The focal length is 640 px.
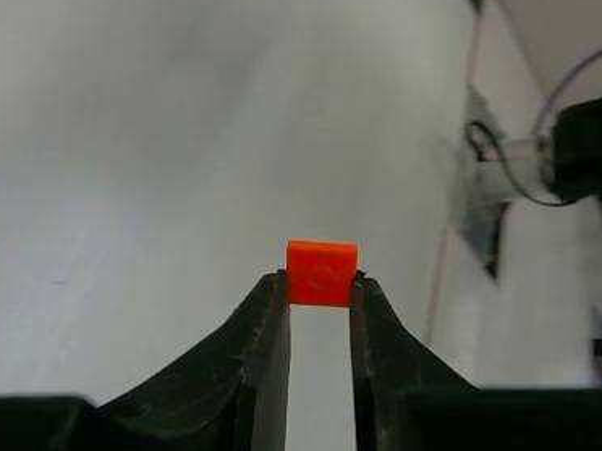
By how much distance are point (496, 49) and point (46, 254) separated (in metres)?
0.683

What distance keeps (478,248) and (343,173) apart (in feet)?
0.829

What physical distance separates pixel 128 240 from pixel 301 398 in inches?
6.39

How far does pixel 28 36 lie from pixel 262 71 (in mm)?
167

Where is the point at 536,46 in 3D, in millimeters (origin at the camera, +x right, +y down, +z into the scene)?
(340, -260, 886)

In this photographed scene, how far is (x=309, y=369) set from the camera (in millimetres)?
427

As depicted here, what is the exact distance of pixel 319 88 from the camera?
48.4 centimetres

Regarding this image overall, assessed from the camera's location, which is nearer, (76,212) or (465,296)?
(76,212)

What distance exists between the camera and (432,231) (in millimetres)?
604

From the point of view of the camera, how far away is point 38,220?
29.1 centimetres

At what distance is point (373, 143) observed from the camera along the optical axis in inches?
21.09

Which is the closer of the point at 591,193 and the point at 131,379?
the point at 131,379

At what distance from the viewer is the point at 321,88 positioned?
0.486m

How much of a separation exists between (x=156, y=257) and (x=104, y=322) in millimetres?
45

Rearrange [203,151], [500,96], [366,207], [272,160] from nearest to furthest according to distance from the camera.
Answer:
[203,151] → [272,160] → [366,207] → [500,96]

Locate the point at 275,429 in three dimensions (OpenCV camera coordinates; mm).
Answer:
(-4, 36, 113)

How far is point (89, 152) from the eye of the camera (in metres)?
0.317

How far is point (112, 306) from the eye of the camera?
1.035 ft

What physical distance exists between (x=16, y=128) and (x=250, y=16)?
194mm

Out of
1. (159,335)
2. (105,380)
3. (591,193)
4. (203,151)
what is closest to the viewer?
(105,380)

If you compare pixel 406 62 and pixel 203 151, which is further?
pixel 406 62

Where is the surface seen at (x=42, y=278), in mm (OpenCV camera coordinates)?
(-113, 23, 289)

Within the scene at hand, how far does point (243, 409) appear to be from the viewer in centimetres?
8.0
